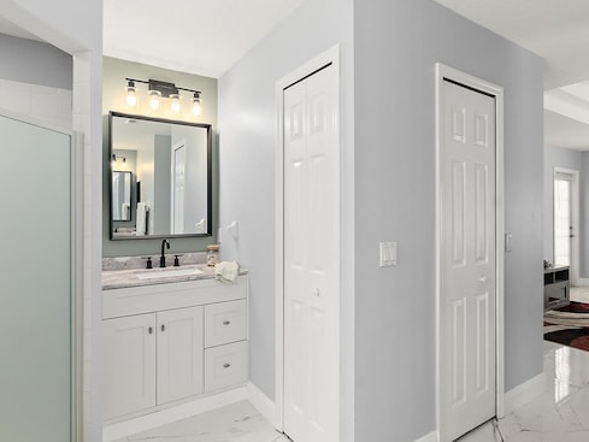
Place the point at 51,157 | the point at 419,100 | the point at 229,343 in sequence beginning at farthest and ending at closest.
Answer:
the point at 229,343, the point at 419,100, the point at 51,157

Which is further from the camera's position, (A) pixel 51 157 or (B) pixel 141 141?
(B) pixel 141 141

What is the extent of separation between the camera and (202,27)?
242 cm

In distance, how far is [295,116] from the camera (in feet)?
7.31

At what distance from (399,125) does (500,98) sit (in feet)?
3.35

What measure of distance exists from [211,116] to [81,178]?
155 centimetres

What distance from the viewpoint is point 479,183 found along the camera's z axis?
242 centimetres

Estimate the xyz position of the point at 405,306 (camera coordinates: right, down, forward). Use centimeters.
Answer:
(57, 44, 202)

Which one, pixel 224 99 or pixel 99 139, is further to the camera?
pixel 224 99

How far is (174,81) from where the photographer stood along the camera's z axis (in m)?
3.10

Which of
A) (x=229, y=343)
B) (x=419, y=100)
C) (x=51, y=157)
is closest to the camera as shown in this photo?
(x=51, y=157)

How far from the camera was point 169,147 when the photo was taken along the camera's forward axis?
3042mm

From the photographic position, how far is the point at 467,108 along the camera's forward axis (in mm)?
2346

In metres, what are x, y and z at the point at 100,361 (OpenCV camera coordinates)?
(-1.04, 0.75, 1.99)

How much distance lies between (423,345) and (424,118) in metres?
1.21

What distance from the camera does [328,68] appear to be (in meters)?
1.94

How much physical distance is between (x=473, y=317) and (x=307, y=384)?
1.10 meters

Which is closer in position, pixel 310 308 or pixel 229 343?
pixel 310 308

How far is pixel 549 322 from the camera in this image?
190 inches

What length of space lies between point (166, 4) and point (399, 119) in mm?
1468

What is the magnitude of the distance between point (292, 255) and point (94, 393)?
4.19 ft

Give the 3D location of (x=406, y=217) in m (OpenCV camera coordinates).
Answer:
(0.58, -0.02, 2.03)

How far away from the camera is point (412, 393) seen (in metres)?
2.06
